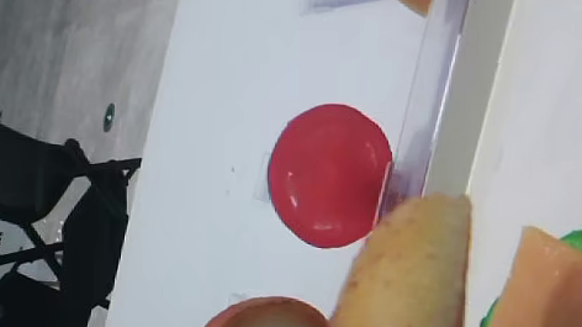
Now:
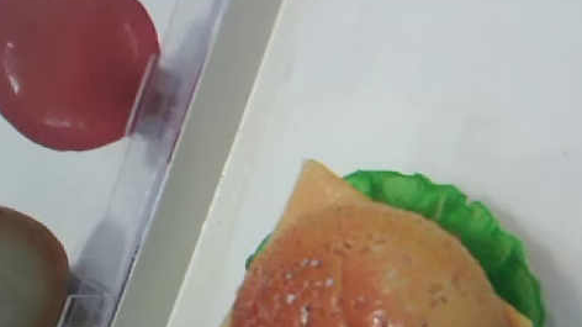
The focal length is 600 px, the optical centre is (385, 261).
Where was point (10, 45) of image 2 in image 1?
[290, 173]
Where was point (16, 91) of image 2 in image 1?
[295, 207]
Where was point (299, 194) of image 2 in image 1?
[521, 257]
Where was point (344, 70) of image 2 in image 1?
[550, 146]
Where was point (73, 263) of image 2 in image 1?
out of view
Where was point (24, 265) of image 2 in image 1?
out of view
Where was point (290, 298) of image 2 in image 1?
moved
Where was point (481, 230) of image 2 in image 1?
out of view
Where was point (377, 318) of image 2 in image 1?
moved
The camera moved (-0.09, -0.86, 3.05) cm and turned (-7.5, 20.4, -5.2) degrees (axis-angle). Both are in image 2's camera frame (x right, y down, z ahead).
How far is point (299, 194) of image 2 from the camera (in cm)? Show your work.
Match in image 1: (521, 257)
Lens distortion: small
Corrected for the turn = (521, 257) rotated by (7.5, -20.4, 5.2) degrees = (308, 180)
Parallax in y = 180 - 194 = -14 px
Pixels from centre = 180 - 261 = -81 px
Depth = (focal length × move down - pixels from centre × move ahead) / parallax = (600 × (-0.86) - (-81) × 3.05) / (-14) = (-516 - (-247.05)) / (-14) = -268.95 / (-14) = 19.2 cm
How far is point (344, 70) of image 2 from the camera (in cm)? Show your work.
Match in image 1: (550, 146)
Lens distortion: small
Corrected for the turn = (550, 146) rotated by (7.5, -20.4, 5.2) degrees = (347, 73)
Parallax in x = 347 - 344 = 3 px, too small to triangulate
Depth ≈ 26.3 cm
